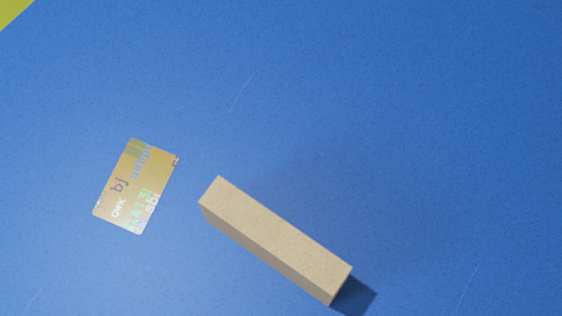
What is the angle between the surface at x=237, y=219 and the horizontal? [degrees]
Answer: 0
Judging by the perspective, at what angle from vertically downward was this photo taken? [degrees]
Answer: 17
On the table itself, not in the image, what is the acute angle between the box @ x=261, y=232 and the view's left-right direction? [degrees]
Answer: 35
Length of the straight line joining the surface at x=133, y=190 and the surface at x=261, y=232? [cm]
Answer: 16.2
